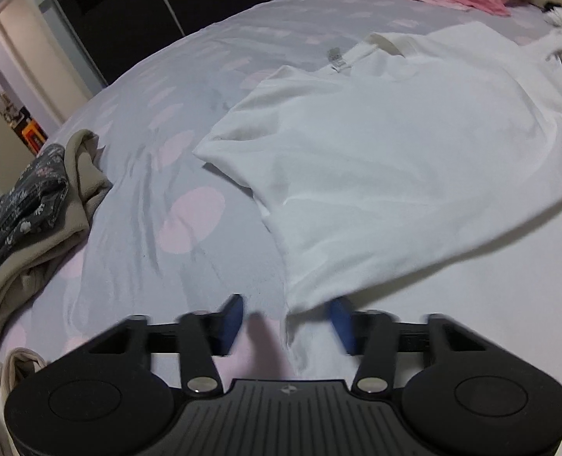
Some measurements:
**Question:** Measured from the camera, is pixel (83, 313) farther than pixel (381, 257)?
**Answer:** Yes

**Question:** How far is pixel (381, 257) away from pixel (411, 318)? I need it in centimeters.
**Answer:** Somewhere around 3.9 centimeters.

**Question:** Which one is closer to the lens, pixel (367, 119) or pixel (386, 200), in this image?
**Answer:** I'd say pixel (386, 200).

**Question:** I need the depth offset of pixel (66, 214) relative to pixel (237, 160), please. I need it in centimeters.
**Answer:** It's 4.4 centimeters deeper.

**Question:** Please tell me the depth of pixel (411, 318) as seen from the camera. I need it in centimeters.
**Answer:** Somewhere near 14.2 centimeters.

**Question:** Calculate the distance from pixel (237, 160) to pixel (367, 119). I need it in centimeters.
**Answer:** Somewhere around 12.9 centimeters.

